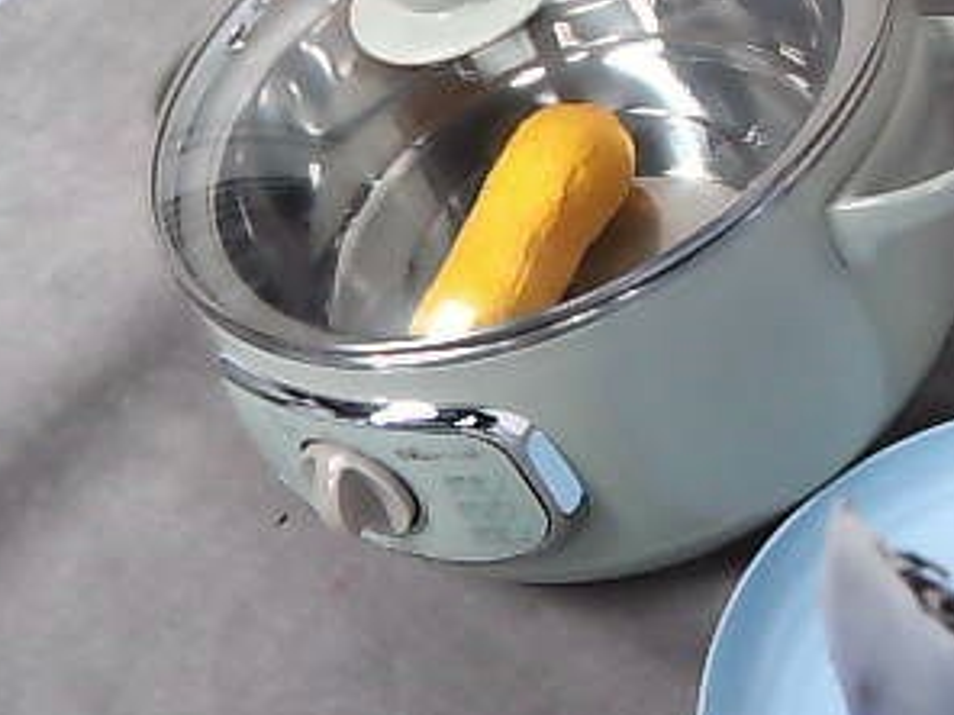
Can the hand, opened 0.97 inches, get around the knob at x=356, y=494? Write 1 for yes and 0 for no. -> 0
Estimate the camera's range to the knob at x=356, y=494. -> 15.9 inches.
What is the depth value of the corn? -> 18.1 inches.
